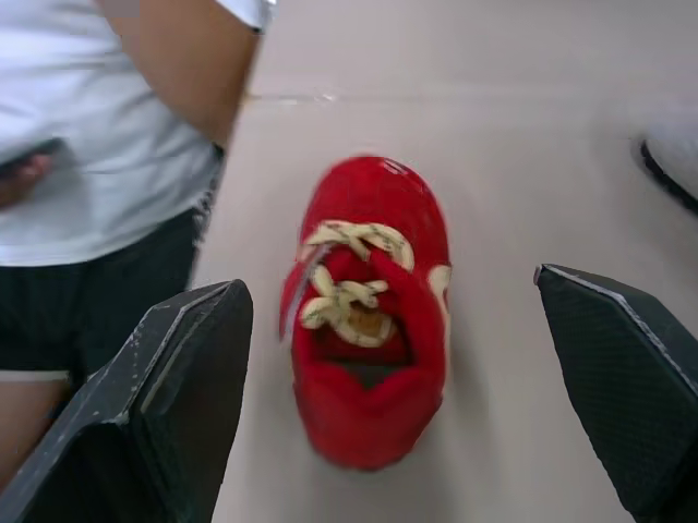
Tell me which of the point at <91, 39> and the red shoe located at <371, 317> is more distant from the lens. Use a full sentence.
From the camera's viewpoint, the farther of the point at <91, 39> and the red shoe located at <371, 317> is the point at <91, 39>.

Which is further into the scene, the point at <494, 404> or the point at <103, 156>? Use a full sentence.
Ranking the point at <494, 404> and the point at <103, 156> by depth, the farther comes out as the point at <103, 156>.

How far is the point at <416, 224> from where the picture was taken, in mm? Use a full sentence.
In this image, the depth of the point at <416, 224> is roughly 182 millimeters.

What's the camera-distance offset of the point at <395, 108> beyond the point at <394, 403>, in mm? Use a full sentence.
Taking the point at <394, 403> as the reference, the point at <395, 108> is farther away by 158 millimeters.

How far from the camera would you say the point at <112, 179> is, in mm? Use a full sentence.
The photo places the point at <112, 179> at a depth of 429 millimeters.

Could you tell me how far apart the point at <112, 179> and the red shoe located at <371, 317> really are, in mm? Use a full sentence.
The point at <112, 179> and the red shoe located at <371, 317> are 388 millimeters apart.

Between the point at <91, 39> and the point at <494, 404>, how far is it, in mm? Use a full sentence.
The segment joining the point at <494, 404> and the point at <91, 39> has a length of 440 millimeters.

